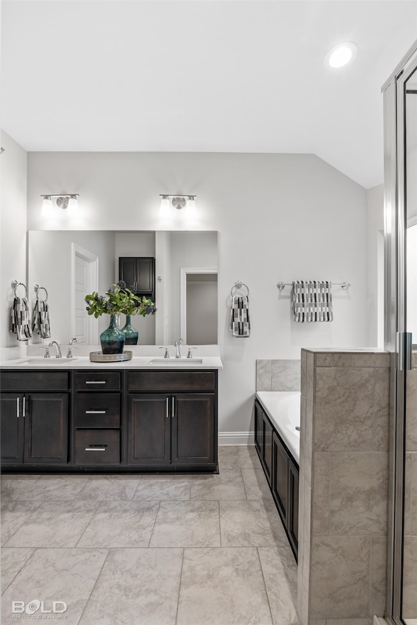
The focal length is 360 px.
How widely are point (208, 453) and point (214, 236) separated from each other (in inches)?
73.6

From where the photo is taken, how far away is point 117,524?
2.09 meters

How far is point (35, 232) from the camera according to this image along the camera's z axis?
333 cm

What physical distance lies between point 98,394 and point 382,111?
2.94 meters

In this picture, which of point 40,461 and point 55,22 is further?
point 40,461

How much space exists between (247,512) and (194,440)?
26.4 inches

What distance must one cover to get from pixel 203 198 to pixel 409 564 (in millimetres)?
2942

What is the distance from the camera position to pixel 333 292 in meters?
3.36

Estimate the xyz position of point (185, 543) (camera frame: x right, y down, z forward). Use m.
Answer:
(-0.12, 1.22, 1.92)

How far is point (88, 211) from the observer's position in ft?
11.0

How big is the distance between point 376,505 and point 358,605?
372mm

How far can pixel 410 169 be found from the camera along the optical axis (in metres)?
1.24

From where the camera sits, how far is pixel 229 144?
126 inches

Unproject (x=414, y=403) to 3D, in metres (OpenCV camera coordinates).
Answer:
(0.70, 0.31, 1.24)

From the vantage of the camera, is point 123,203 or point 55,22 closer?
point 55,22

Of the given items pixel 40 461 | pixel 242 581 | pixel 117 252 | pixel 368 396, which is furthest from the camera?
pixel 117 252

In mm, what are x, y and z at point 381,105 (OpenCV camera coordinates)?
(1206, -1442, 2527)

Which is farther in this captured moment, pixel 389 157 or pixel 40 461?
pixel 40 461

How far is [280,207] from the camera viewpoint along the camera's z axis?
3.36 metres

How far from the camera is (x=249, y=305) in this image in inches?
132

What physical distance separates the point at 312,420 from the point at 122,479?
1.88 meters

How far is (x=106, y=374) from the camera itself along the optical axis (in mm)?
2738

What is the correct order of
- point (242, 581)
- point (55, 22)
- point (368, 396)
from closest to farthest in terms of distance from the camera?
point (368, 396), point (242, 581), point (55, 22)
